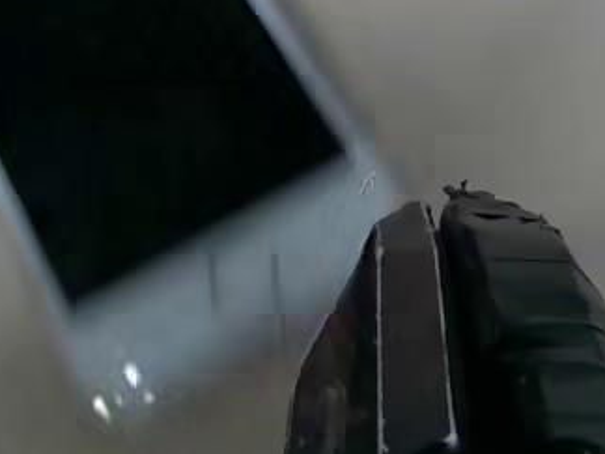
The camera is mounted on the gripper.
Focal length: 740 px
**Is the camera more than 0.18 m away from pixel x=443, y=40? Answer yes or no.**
No.

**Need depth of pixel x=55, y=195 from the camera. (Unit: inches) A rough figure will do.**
Maybe 5 in.

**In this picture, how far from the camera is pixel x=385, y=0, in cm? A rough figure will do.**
Estimated at 14 cm.

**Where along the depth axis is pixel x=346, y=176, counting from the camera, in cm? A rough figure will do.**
Pixel x=346, y=176 sits about 13 cm away.

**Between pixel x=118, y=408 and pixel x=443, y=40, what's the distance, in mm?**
Somewhere around 88 mm.

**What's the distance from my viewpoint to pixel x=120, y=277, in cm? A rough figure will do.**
Depth: 13 cm.

